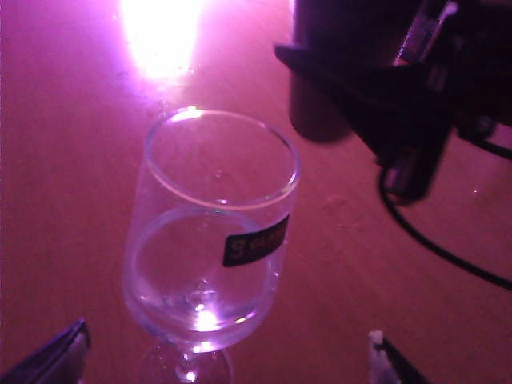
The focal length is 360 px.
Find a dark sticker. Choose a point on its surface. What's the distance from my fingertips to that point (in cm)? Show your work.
Where the fingertips would meet: pixel (227, 338), depth: about 9.5 cm
Dark sticker: pixel (246, 248), depth: about 12.5 cm
Forward = object depth - fingertip depth = 12.5 - 9.5 = 3.0 cm
Right of the fingertips: about 0.3 cm
Down from the fingertips: about -1.9 cm
Straight-line distance = sqrt(forward^2 + right^2 + down^2) = sqrt(3.0^2 + 0.3^2 + (-1.9)^2) = 3.6 cm
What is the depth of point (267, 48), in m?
0.760
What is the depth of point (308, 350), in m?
0.312
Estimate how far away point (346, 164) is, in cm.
51.8
